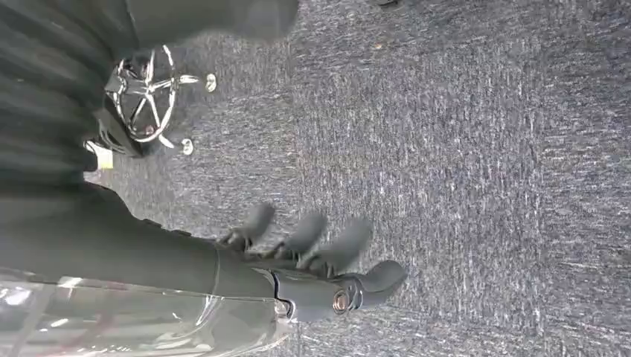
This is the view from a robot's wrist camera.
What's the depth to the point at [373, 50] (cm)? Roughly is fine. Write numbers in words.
sixty-five centimetres
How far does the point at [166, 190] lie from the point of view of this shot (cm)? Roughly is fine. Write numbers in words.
one hundred seven centimetres
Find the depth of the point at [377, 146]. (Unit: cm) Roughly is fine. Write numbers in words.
sixty-seven centimetres
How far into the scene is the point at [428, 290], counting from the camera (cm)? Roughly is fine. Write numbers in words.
sixty-three centimetres
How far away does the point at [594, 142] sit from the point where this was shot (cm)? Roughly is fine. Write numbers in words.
forty-nine centimetres
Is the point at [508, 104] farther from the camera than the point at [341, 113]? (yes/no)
no
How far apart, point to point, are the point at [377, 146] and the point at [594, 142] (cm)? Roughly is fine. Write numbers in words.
thirty-five centimetres
